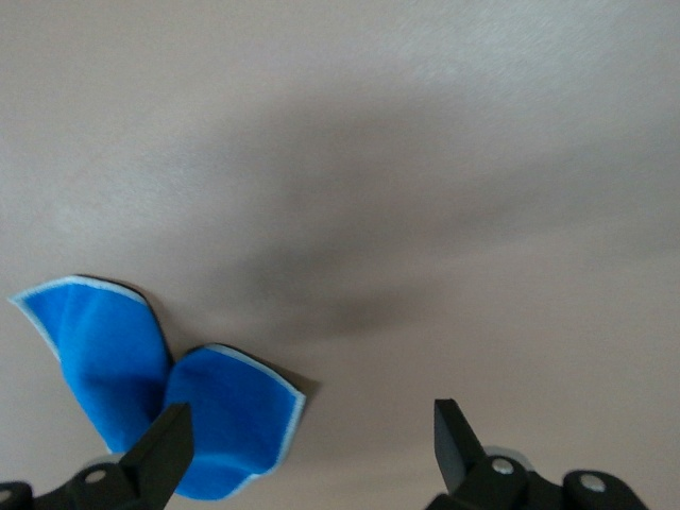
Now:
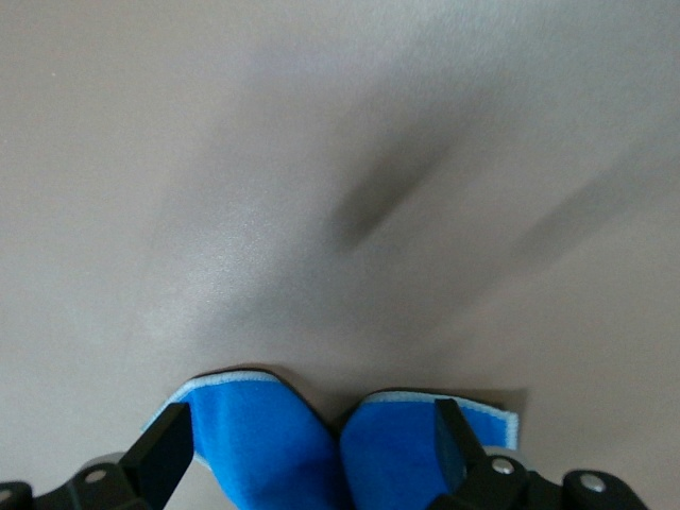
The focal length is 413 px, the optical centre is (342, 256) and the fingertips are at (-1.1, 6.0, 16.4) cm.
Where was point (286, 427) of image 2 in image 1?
[136, 341]
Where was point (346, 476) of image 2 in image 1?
[166, 394]
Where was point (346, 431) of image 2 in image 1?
[181, 363]
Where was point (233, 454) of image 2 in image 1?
[85, 344]
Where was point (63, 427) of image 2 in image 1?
out of view
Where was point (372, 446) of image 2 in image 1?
[194, 381]
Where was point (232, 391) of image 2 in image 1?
[105, 297]
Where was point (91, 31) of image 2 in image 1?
out of view
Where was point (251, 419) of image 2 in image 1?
[112, 324]
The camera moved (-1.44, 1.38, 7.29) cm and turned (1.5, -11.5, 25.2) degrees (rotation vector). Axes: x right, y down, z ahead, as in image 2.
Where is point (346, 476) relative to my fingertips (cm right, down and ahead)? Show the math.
Match in image 1: (166, 394)
Lens distortion: small
Corrected for the turn = (166, 394) rotated by (-1.5, 11.5, -25.2) degrees = (327, 441)
Disparity in y = 441 − 476 = -35 px
Pixels from centre = 441 − 256 = 185 px
Depth = (focal length × move down − pixels from centre × move ahead) ÷ disparity = (413 × 1.38 − 185 × 7.29) ÷ (-35) = (569.94 − 1348.65) ÷ (-35) = -778.71 ÷ (-35) = 22.2 cm
Right of the camera = (x − centre x) × depth ÷ focal length = (346 − 342) × 22.2 ÷ 413 = 0.2 cm
Down from the camera = (y − centre y) × depth ÷ focal length = (476 − 256) × 22.2 ÷ 413 = 11.8 cm
From the fingertips = (right, down, depth) − fingertips = (0.2, 11.8, 22.2) − (-1.1, 6.0, 16.4) = (1.3, 5.8, 5.8) cm
Between the fingers? no
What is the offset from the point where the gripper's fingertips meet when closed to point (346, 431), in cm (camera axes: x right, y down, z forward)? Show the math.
Match in image 1: (181, 363)
Lens distortion: small
Corrected for the turn = (181, 363) rotated by (-1.5, 11.5, -25.2) degrees = (327, 408)
Disparity in y = 408 − 431 = -23 px
Pixels from centre = 408 − 256 = 152 px
Depth = (focal length × move down − pixels from centre × move ahead) ÷ disparity = (413 × 1.38 − 152 × 7.29) ÷ (-23) = (569.94 − 1108.08) ÷ (-23) = -538.14 ÷ (-23) = 23.4 cm
Right of the camera = (x − centre x) × depth ÷ focal length = (346 − 342) × 23.4 ÷ 413 = 0.2 cm
Down from the camera = (y − centre y) × depth ÷ focal length = (431 − 256) × 23.4 ÷ 413 = 9.9 cm
From the fingertips = (right, down, depth) − fingertips = (0.2, 9.9, 23.4) − (-1.1, 6.0, 16.4) = (1.3, 3.9, 7.0) cm
Between the fingers? no
